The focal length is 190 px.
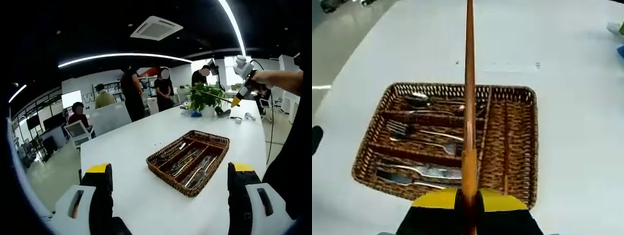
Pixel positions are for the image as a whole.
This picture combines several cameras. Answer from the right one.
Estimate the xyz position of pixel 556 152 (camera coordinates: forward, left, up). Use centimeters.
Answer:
(35.8, -17.8, -7.2)

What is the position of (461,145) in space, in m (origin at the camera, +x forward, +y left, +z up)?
(0.382, 0.012, -0.054)

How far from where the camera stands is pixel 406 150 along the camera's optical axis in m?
0.358

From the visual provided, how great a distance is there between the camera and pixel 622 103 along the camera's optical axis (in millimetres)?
385

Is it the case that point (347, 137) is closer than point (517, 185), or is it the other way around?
point (517, 185)

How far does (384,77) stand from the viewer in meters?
0.555

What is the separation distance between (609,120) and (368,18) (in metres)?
3.664

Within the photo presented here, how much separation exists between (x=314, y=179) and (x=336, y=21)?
4.378 m

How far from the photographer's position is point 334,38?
2.655 meters

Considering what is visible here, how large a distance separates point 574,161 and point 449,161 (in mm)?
246

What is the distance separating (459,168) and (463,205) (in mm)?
266

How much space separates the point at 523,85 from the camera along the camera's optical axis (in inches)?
18.16

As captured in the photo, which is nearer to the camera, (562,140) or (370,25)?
(562,140)

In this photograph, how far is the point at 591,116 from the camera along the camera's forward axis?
1.263ft

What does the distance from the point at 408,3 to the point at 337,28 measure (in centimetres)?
328.4

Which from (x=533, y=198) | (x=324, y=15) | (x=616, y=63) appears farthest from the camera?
(x=324, y=15)

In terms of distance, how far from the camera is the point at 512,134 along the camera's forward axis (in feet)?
1.282

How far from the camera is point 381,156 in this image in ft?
1.319

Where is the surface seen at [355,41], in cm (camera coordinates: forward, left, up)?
(240.8, 170.1, 112.8)

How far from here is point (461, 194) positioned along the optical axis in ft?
0.348

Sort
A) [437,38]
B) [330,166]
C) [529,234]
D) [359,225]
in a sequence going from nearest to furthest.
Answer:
[529,234] → [359,225] → [330,166] → [437,38]

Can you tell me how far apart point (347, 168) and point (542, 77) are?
21.44 inches

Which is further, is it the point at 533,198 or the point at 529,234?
the point at 533,198
